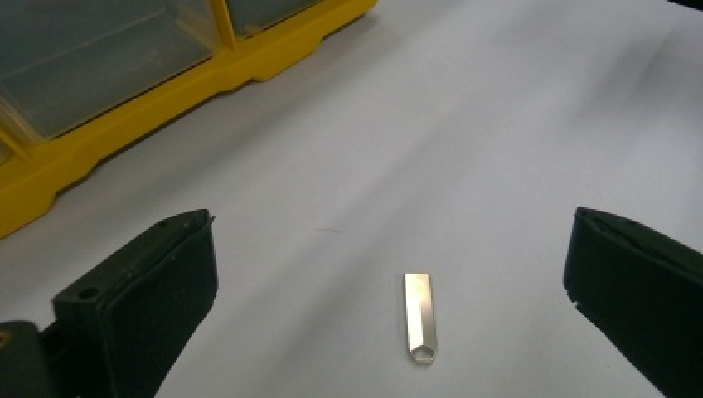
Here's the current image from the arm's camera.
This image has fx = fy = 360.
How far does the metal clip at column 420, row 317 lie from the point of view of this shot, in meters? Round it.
0.15 meters.
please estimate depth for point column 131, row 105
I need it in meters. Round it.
0.19 meters.
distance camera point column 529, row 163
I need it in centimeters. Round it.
21 centimeters.
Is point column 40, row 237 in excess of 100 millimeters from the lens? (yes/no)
Yes.
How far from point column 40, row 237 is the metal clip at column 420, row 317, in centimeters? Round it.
18 centimeters.
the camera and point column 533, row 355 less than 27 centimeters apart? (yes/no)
Yes.
